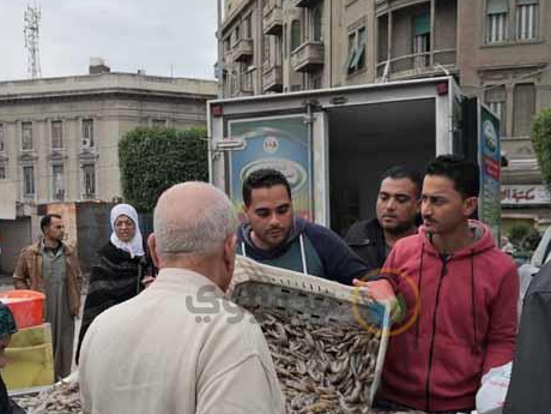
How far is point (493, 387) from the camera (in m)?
1.99
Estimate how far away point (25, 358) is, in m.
2.97
